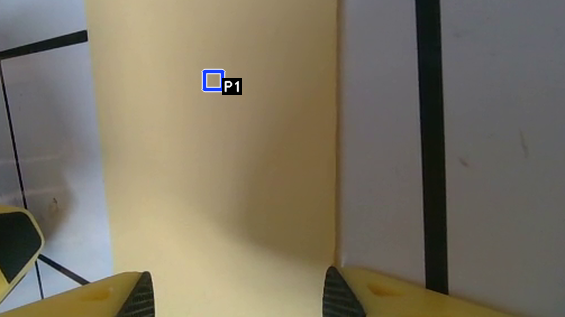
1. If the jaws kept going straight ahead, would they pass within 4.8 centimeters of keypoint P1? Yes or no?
Yes
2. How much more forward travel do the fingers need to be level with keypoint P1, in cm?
Around 3.6 centimeters to go.
